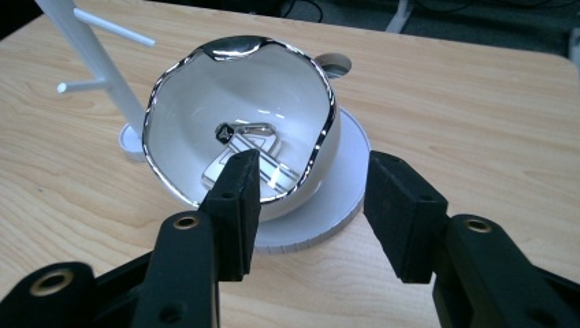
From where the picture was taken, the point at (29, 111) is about 38 cm away.
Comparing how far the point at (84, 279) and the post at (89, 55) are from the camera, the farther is the post at (89, 55).
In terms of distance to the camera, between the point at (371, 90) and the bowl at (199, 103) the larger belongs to the point at (371, 90).
